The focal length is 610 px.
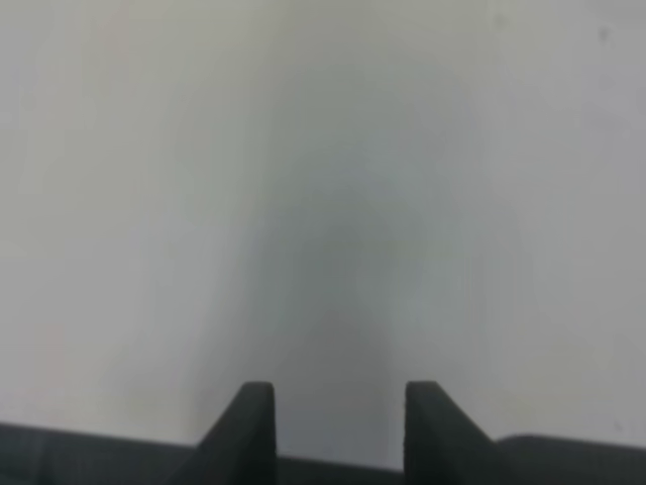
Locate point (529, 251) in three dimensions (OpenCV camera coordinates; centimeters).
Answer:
(9.9, 0.5, 29.5)

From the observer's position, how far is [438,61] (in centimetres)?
29.3

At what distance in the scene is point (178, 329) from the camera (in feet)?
1.047

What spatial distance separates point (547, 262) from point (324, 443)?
0.143 m

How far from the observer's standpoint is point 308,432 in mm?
316

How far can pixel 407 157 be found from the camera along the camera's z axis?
29.3cm

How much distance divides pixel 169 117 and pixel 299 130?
0.064m

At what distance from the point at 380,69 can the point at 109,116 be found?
0.133 meters

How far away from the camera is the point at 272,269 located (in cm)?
30.9

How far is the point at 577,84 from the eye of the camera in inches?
11.58

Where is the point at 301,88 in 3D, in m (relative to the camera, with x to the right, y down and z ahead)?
(-0.010, -0.071, 0.291)

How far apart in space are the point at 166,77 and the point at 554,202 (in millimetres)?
192

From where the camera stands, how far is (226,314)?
1.039ft

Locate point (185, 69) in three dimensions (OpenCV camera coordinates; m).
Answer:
(-0.065, -0.081, 0.292)

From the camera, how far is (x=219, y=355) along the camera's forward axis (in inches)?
12.61

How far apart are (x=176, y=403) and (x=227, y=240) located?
0.294 ft

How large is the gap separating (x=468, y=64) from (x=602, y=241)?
4.09 inches

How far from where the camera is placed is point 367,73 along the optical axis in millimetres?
291
